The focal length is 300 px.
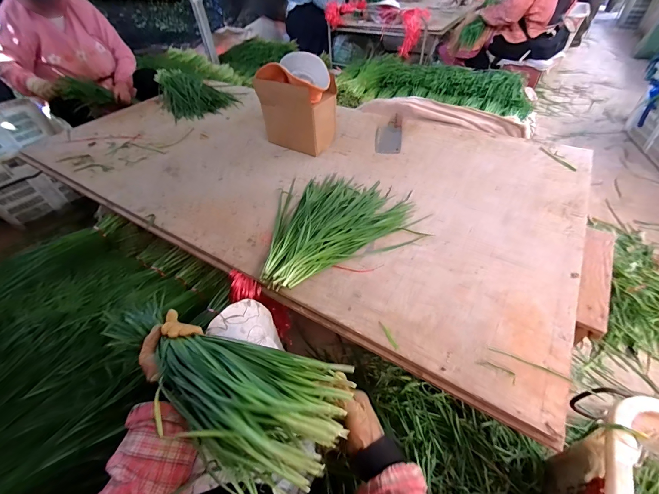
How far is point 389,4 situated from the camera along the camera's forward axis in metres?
1.979

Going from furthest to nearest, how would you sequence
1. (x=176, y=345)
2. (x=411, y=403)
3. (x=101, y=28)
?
(x=101, y=28) > (x=411, y=403) > (x=176, y=345)

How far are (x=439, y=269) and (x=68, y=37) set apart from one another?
6.057ft

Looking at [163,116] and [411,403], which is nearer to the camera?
[411,403]

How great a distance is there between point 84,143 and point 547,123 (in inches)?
94.14

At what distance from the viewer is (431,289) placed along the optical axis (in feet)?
2.036

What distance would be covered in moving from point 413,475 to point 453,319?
28.8 cm

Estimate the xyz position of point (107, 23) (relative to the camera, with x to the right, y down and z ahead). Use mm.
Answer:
(-1092, -1099, 1496)

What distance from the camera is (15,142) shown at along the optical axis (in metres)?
1.566

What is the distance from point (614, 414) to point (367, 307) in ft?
1.406

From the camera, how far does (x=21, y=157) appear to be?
1152mm

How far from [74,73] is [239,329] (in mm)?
1619

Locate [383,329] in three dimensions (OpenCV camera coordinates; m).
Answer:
(0.100, 0.154, 0.567)

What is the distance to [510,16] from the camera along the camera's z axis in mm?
1669

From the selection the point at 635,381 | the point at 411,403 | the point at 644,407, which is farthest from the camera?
the point at 635,381

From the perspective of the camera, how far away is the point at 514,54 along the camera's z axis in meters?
1.843

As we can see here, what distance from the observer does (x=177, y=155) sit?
1056 mm

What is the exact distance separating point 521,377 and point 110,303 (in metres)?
0.867

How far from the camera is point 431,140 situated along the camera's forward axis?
3.399 feet

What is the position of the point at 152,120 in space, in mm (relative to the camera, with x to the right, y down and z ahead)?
(-742, -532, 1276)

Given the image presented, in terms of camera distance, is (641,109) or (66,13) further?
(641,109)

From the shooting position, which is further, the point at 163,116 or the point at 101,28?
the point at 101,28

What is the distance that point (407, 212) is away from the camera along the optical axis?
79.1cm
